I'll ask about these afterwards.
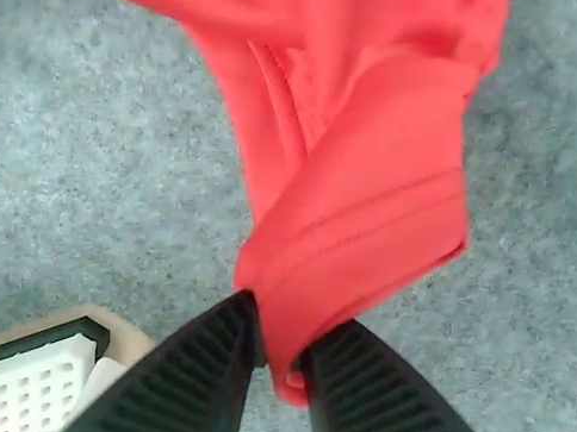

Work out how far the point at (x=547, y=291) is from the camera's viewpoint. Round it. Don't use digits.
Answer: Ten inches
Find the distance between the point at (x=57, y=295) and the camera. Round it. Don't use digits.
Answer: Ten inches
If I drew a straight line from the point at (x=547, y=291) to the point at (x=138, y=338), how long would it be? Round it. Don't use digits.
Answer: Eight inches
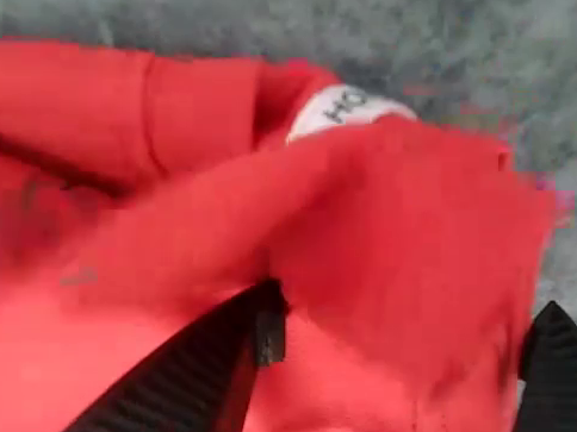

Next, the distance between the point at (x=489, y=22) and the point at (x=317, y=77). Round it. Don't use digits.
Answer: One inch
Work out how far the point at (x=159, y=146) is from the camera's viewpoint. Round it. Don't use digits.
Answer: Four inches
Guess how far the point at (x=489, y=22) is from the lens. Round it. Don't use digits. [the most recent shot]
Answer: Three inches
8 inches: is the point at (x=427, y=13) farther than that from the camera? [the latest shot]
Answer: Nope
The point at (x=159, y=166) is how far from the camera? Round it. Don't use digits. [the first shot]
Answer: Nine inches
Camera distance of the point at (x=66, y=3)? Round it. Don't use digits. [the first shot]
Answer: Eight inches
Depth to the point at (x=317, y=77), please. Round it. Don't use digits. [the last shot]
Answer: Four inches
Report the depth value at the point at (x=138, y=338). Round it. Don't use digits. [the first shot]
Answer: Ten inches
